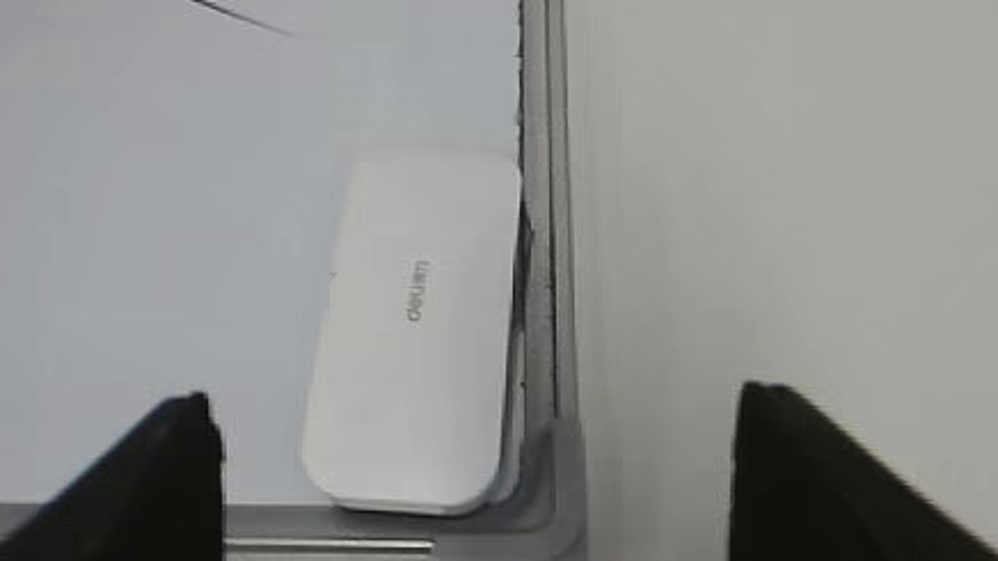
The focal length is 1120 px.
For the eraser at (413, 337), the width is 5.9 cm.
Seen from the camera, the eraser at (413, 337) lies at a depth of 34.6 cm.
